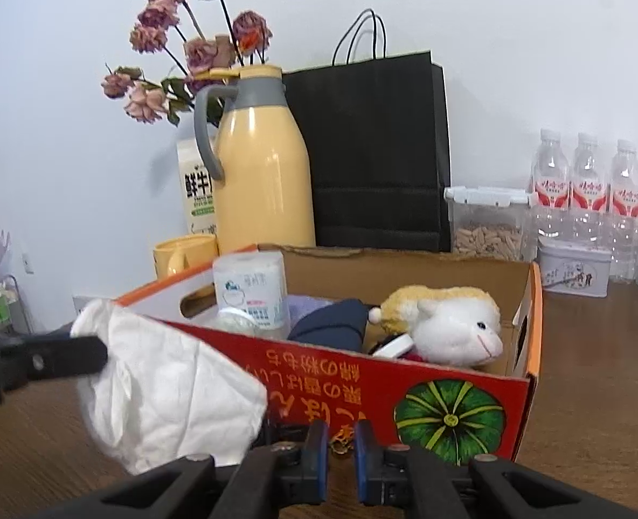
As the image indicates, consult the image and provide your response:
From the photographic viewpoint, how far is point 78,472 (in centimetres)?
20.8

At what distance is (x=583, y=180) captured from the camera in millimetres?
503

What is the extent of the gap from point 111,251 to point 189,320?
0.843 m

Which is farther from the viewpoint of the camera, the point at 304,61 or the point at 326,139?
the point at 304,61

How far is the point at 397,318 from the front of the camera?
12.87 inches

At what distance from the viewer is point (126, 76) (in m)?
0.657

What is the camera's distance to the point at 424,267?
405 mm

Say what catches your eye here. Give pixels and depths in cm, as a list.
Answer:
- tissue [167, 376]: 18.6 cm
- snack tub [488, 225]: 50.4 cm
- wrapped paper roll [251, 290]: 35.5 cm
- plush sheep [448, 322]: 24.8 cm

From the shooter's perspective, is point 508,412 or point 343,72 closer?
point 508,412

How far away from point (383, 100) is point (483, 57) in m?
0.201

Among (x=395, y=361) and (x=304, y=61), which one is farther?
(x=304, y=61)

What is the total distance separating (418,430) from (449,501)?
14.3 centimetres

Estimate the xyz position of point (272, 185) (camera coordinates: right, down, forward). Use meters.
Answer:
(-0.060, -0.097, 0.516)

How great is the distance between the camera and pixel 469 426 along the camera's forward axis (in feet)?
0.584

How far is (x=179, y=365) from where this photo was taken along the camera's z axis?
0.190 meters

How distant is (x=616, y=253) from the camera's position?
0.488 metres

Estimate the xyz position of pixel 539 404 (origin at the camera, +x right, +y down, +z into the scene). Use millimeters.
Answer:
(160, 100, 245)

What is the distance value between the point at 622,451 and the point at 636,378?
0.369 feet
